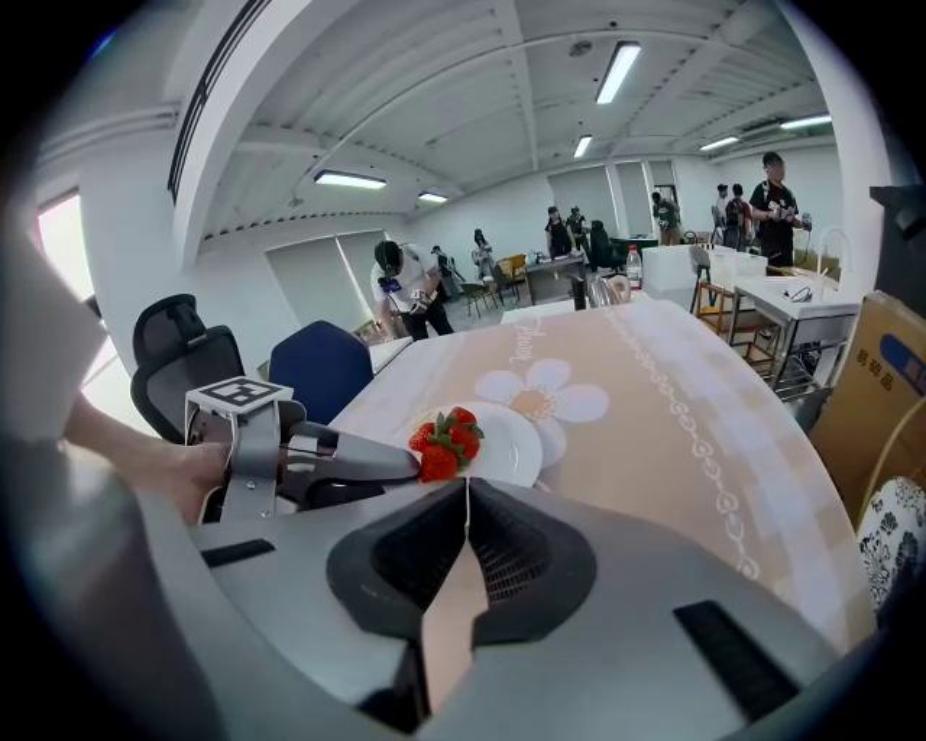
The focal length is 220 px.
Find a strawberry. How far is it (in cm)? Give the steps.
Position in the image: (439, 462)
Edges: (421, 463), (457, 463)
Apparent size = 457 - 421 = 36 px
True size ≈ 3.0 cm
Depth = focal length * true size / apparent size = 220 * 3.0 / 36 = 18.3 cm
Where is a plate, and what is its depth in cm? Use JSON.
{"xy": [510, 456], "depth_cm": 19.9}
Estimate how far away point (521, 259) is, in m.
4.145
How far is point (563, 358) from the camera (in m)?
0.303
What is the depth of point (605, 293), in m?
0.804
